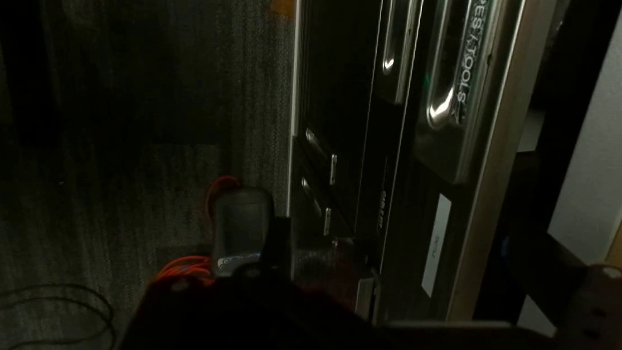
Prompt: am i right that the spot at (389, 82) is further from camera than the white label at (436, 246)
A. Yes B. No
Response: A

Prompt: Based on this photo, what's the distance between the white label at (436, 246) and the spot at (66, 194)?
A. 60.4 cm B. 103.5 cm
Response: B

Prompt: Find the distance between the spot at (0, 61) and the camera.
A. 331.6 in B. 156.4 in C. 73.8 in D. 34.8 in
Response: D

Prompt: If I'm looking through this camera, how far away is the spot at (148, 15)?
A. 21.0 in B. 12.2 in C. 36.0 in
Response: C

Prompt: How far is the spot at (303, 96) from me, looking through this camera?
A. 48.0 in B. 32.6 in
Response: B

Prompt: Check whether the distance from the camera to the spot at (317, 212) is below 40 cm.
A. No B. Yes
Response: A

